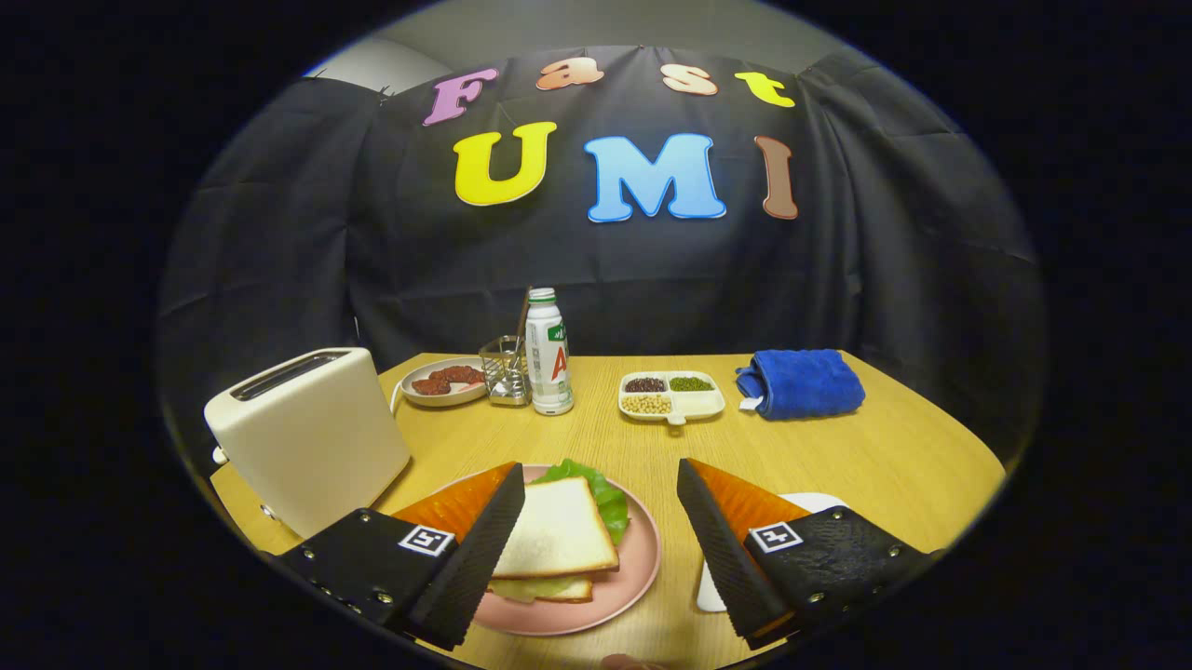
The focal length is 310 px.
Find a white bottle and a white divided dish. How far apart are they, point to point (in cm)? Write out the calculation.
White bottle: pixel (548, 352), depth: about 41.8 cm
White divided dish: pixel (693, 403), depth: about 43.2 cm
Offset in the image plane: about 22.7 cm
Depth offset = 43.2 - 41.8 = 1.4 cm
Straight-line distance = sqrt(offset in the image plane^2 + depth offset^2) = sqrt(22.7^2 + 1.4^2) = 22.7 cm
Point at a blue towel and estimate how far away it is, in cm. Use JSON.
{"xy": [805, 380], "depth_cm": 37.3}
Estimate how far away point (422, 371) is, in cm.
56.1
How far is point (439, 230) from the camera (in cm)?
74.0
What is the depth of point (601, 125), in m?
0.620
